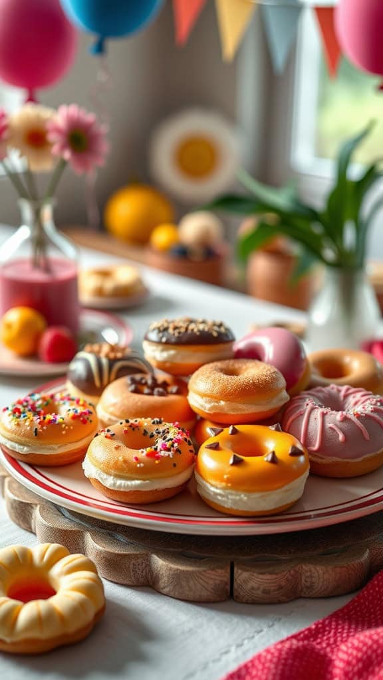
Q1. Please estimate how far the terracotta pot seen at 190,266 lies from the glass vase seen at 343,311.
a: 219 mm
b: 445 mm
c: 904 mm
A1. c

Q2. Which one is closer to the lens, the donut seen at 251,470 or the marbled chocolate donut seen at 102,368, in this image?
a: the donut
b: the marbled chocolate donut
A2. a

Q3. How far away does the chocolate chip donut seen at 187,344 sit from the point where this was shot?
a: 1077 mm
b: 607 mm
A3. a

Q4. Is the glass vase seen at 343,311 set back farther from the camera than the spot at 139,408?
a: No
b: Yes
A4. b

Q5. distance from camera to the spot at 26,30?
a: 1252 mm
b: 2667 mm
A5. a

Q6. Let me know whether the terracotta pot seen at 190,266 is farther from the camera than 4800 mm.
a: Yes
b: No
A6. b

